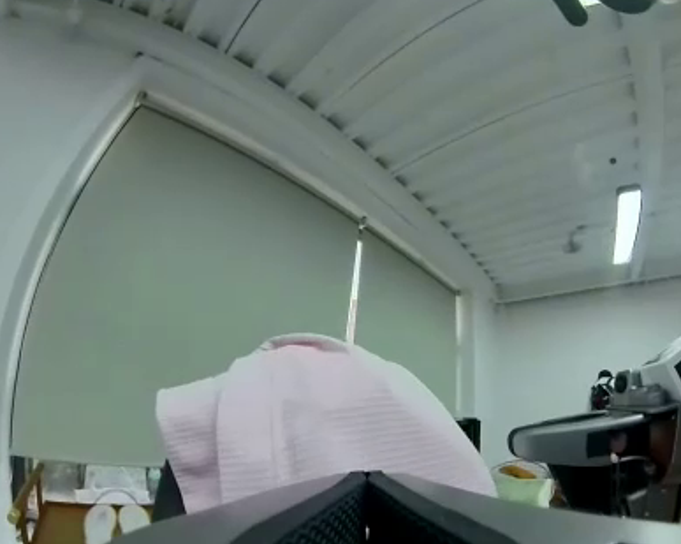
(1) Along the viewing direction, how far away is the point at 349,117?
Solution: 181 cm
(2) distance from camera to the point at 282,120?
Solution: 164 cm
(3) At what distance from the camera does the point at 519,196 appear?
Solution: 212 cm
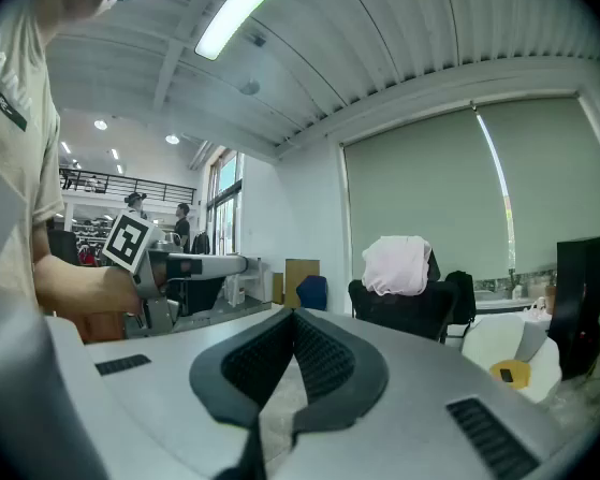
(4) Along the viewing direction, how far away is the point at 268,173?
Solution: 284 cm
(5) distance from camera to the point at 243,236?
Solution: 338 cm
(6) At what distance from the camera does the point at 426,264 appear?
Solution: 57 cm
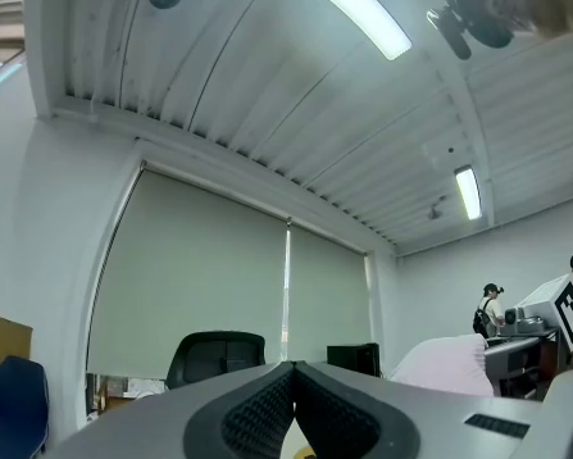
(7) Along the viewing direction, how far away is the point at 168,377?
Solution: 39 cm
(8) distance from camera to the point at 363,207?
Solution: 280 cm
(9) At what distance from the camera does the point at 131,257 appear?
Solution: 133 cm
